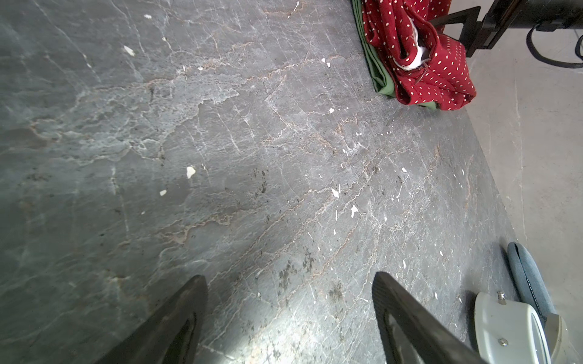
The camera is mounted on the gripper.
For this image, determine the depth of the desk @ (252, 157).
13.7 cm
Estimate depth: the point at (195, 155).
11.7 cm
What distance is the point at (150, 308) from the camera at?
9.0 cm
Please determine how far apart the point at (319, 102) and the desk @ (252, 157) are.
9.1 cm
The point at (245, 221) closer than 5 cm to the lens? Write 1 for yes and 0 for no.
0
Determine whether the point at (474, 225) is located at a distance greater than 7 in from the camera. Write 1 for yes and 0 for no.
1
